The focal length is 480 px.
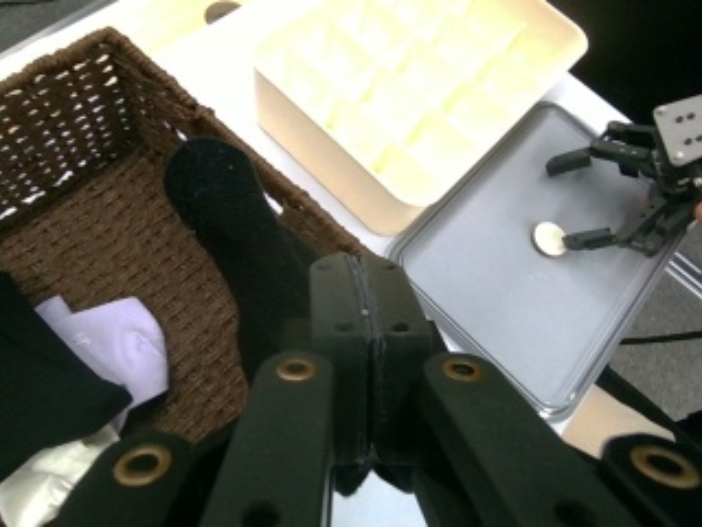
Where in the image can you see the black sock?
(242,236)

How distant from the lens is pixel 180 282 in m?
0.366

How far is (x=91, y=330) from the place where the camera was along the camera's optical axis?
322 millimetres

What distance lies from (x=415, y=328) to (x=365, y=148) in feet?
1.247

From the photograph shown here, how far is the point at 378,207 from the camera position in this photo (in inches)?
15.50

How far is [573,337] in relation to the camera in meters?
0.443

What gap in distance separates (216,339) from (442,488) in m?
0.308

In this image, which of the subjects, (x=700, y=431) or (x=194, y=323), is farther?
(x=700, y=431)

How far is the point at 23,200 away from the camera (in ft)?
1.150

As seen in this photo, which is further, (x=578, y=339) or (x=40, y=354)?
(x=578, y=339)

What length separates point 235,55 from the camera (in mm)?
463

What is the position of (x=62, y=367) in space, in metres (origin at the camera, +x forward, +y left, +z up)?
(0.273, 0.175, -0.063)

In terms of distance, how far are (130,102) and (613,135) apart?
433 mm

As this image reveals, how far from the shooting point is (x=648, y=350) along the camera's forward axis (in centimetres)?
124.2

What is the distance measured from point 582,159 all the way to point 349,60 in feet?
0.801

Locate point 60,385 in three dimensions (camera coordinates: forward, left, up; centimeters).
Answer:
(26.4, 17.1, -7.2)

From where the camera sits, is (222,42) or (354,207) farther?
(222,42)

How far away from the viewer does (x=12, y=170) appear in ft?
1.046
